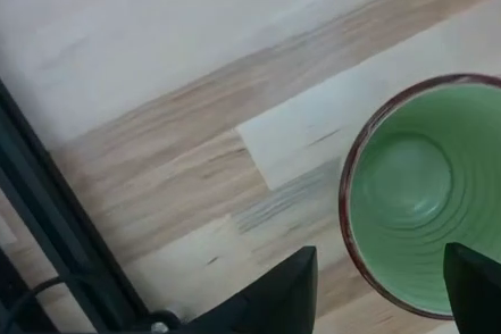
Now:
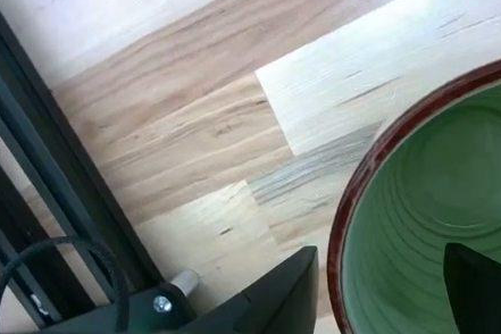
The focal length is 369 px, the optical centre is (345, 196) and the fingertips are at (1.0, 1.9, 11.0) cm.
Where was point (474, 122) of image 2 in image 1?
[406, 143]
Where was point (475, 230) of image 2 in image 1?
[417, 221]
